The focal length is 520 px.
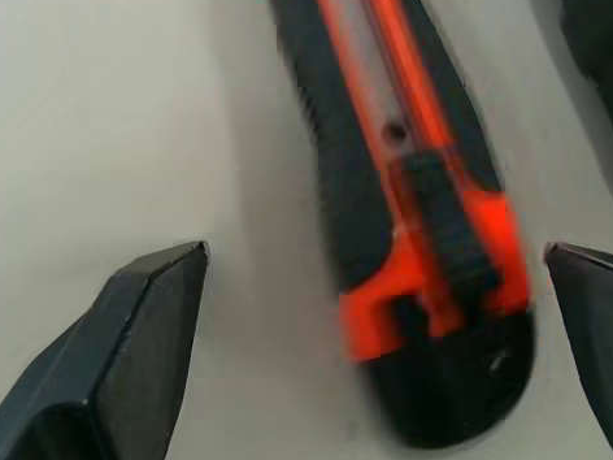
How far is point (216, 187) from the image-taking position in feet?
0.360

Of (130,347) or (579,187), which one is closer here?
(130,347)

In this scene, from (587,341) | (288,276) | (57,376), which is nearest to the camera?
(57,376)

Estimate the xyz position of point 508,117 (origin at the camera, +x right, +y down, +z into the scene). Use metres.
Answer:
(0.050, -0.028, 0.124)

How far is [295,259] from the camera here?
0.354ft

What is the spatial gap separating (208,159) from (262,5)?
0.137 feet

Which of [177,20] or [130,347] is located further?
[177,20]

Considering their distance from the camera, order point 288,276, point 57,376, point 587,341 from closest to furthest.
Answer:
point 57,376 < point 587,341 < point 288,276

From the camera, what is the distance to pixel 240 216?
0.357 feet

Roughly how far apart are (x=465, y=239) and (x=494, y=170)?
0.017 m

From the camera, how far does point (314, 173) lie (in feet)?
0.375

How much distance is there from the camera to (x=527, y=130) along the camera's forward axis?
0.406ft

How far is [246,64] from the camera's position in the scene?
0.119 meters

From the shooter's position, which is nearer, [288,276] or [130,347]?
[130,347]

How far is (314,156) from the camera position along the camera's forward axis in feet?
0.378

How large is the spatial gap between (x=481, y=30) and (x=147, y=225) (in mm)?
96

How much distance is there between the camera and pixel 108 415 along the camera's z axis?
62mm

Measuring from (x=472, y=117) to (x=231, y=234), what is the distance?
5.5 cm

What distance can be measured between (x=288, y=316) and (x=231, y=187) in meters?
0.030

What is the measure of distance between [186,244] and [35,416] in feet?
0.146

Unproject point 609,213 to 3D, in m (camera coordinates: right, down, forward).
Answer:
(0.074, -0.004, 0.120)

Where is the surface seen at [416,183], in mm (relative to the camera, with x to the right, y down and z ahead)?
(21, -9, 97)

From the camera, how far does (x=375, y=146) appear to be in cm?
10.0
